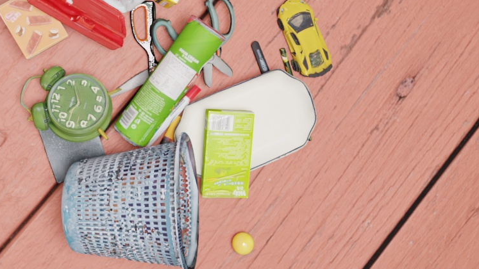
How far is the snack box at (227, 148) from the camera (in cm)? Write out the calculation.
Opposite edges: (230, 110), (223, 198)
Real span ≈ 15.6 cm
Apparent span = √((230 − 223)² + (198 − 110)²) = 88 px
Focal length ≈ 590 px
Distance = focal length × real span / apparent span = 590 × 15.6 / 88 = 104.6 cm
